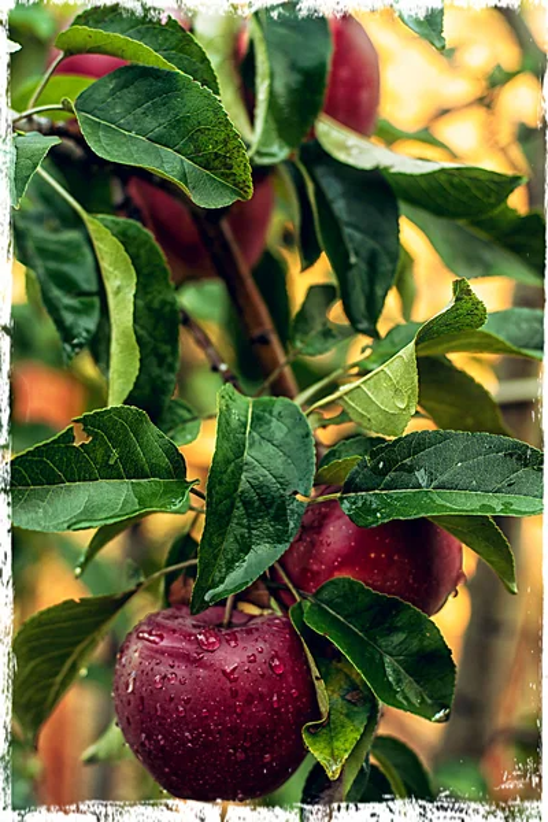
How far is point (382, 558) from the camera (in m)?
0.813
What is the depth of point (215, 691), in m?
0.790
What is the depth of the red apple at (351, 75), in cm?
98.5
